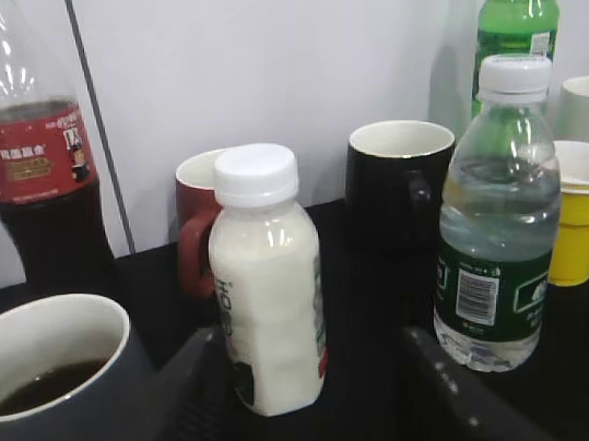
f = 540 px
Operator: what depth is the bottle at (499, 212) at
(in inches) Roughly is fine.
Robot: 10 in
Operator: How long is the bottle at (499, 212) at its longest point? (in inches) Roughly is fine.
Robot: 7 in
